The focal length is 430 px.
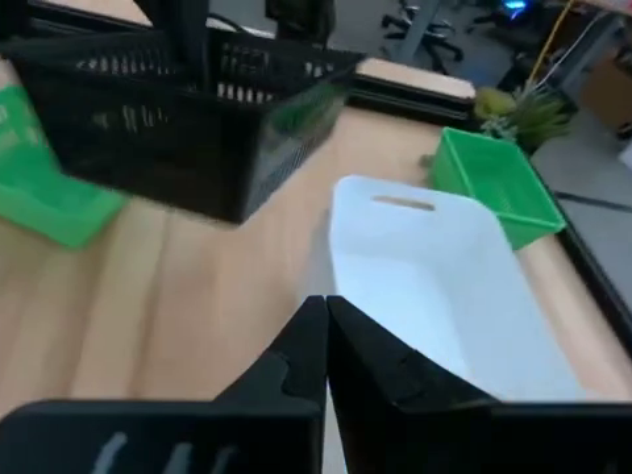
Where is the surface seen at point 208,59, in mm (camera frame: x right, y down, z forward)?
(-67, -111, 263)

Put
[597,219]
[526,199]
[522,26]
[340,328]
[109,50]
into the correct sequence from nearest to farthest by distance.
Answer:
[340,328] < [109,50] < [526,199] < [597,219] < [522,26]

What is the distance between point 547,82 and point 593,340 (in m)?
2.92

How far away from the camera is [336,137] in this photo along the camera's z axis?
57.3cm

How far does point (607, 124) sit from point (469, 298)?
3605 mm

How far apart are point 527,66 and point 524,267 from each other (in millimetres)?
3111

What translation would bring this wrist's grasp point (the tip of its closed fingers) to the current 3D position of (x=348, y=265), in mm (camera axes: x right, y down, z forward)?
(27, 6, 283)

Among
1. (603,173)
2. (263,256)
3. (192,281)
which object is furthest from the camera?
(603,173)

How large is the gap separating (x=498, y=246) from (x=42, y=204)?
340 mm

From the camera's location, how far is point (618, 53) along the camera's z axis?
3360 millimetres

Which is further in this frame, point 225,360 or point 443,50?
point 443,50

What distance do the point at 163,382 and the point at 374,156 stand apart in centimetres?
39.2

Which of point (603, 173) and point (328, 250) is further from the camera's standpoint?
point (603, 173)

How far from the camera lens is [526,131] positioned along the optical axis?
59.2 cm

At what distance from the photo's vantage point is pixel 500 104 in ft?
2.00

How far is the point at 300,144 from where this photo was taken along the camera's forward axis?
0.19 metres

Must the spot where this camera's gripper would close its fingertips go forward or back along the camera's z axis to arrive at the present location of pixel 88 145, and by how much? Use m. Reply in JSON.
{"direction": "forward", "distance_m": 0.048}

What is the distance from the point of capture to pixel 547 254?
546mm

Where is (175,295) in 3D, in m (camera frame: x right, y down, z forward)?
(-0.116, 0.049, 0.346)

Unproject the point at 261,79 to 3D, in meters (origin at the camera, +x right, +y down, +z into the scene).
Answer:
(-0.034, -0.098, 0.265)

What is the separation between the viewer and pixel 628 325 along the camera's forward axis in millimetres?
481

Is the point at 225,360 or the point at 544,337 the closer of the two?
the point at 544,337

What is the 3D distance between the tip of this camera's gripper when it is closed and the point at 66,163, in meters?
0.13

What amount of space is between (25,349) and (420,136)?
55.5cm

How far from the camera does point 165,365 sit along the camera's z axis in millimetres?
306

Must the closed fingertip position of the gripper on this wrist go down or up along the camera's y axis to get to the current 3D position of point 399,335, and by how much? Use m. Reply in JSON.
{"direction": "down", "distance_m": 0.063}

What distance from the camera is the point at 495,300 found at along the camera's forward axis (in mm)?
317
